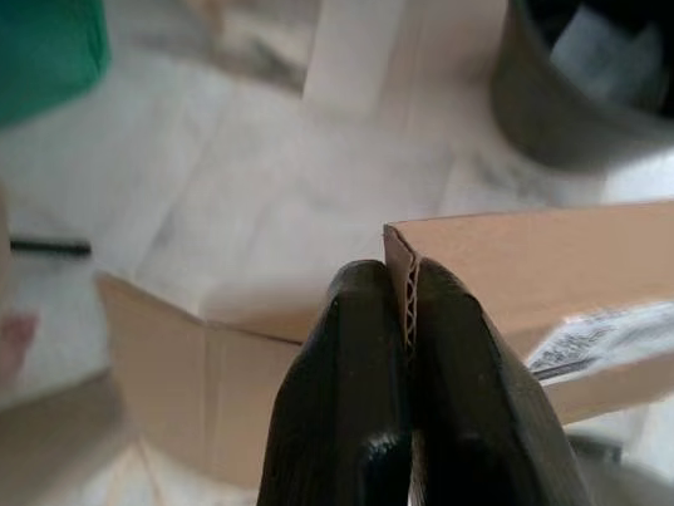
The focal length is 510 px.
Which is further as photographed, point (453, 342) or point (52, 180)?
point (52, 180)

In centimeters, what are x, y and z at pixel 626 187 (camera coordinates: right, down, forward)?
(37.5, -8.4, 64.4)

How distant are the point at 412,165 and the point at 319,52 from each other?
0.215 metres

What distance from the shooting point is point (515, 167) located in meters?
0.668

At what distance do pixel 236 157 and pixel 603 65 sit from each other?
1.643ft

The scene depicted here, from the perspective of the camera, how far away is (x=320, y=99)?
2.353ft

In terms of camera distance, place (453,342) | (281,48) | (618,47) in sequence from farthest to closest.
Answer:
(281,48), (618,47), (453,342)

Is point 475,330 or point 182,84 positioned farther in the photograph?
point 182,84

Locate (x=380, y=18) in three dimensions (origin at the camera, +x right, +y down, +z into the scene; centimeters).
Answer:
(6.3, -33.7, 71.9)

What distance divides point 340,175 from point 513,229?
0.583 metres

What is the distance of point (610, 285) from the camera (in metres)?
0.127

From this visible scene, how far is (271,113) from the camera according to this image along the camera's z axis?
0.730m

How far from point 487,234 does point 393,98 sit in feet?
2.027

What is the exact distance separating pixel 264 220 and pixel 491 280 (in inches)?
24.24

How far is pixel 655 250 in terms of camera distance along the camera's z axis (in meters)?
0.142

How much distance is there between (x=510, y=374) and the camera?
0.208 ft

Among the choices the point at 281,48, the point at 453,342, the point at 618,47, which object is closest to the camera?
the point at 453,342

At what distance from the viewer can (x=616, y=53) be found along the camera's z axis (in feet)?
2.017

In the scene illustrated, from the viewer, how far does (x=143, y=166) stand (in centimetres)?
78.7

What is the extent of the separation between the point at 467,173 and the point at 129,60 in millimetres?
565

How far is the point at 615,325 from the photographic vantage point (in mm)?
130

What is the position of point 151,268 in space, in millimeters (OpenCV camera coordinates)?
(-270, 21, 749)
